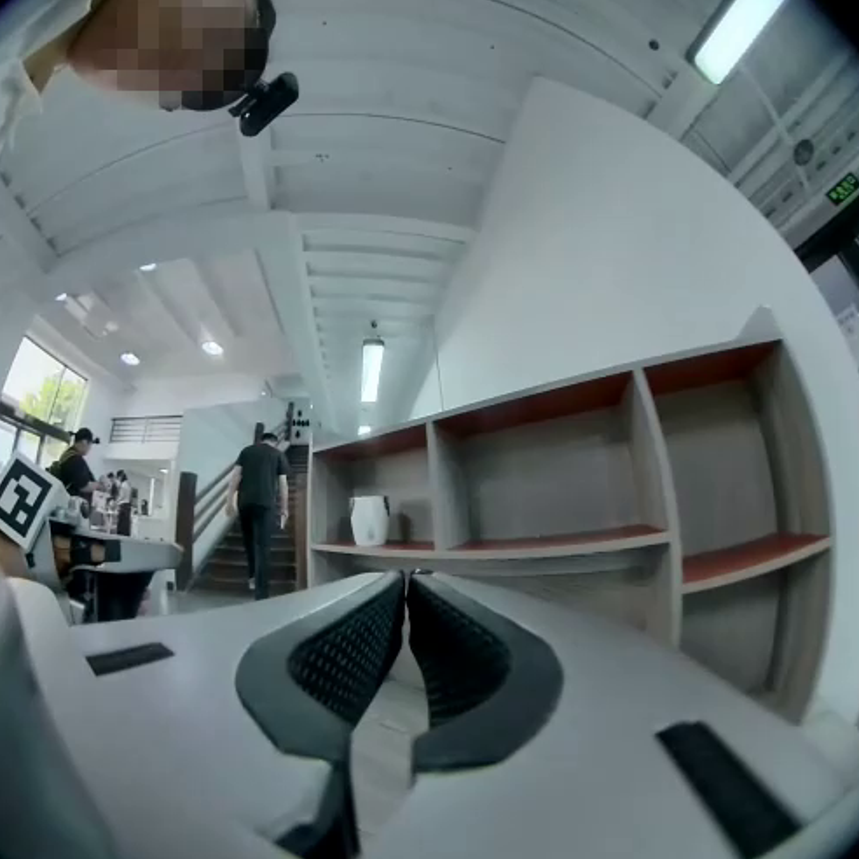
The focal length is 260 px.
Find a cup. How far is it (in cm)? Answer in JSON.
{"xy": [367, 521], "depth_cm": 47.3}
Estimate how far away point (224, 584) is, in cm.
232.3
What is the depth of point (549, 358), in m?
0.888
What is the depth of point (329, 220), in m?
1.250
